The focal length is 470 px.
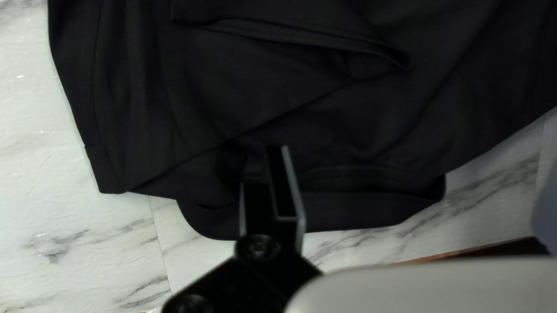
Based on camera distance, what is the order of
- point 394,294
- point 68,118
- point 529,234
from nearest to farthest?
point 394,294
point 68,118
point 529,234

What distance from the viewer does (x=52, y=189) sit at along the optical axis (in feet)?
1.030

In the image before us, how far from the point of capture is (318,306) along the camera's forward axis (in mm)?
76

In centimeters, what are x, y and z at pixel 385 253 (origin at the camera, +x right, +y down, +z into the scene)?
(8.8, 8.1, 40.7)

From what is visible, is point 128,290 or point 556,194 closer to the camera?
point 556,194

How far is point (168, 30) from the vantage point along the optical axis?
278 mm

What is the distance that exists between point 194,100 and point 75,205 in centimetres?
12.3

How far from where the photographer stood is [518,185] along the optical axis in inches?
16.13

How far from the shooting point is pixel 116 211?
332 millimetres

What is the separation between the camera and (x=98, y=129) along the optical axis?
28.8cm

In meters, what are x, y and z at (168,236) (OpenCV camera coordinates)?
(-0.084, 0.061, 0.350)

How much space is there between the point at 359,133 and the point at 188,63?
0.437 feet

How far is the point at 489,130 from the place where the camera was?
35.7 cm

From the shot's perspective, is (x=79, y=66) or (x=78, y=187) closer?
(x=79, y=66)

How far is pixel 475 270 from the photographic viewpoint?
0.083 meters

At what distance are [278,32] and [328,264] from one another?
0.199 metres

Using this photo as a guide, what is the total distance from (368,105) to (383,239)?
0.125 m

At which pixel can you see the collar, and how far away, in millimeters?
(375, 206), 343 millimeters
